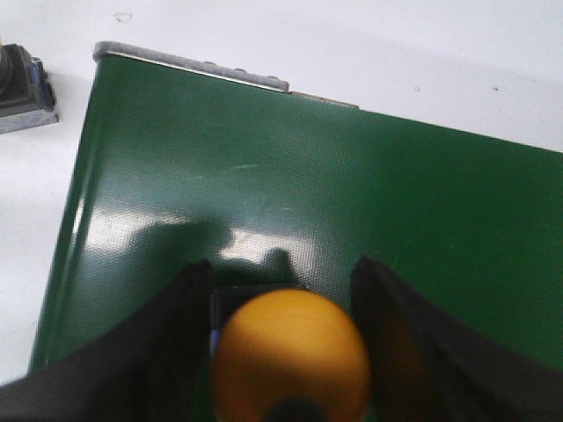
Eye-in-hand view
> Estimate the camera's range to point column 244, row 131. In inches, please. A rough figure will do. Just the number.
7
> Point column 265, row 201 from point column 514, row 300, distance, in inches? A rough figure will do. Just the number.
5
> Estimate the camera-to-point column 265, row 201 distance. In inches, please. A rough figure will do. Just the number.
7
